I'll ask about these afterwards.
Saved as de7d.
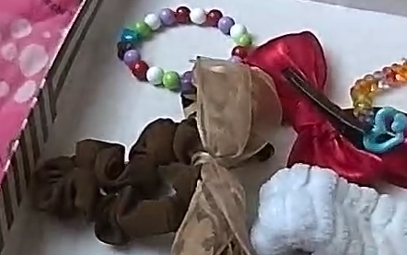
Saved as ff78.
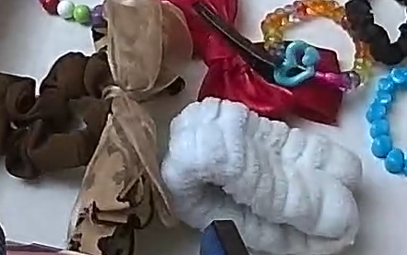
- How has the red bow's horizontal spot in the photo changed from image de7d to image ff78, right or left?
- Left
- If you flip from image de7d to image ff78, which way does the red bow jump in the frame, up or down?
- Up
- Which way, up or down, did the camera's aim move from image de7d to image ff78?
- Down
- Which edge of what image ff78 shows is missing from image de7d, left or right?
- Right
